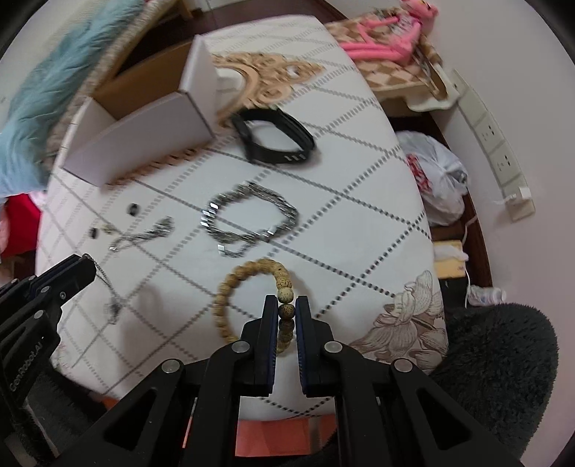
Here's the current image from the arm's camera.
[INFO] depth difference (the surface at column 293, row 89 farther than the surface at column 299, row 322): 0.12 m
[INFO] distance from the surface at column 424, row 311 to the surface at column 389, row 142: 0.15 m
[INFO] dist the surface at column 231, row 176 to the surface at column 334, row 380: 0.17 m
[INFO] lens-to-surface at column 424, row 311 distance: 0.14 m
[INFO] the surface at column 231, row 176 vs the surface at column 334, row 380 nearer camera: the surface at column 334, row 380
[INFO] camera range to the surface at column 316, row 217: 0.17 m
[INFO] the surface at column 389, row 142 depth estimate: 0.18 m
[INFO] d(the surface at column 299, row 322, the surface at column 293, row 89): 0.23 m
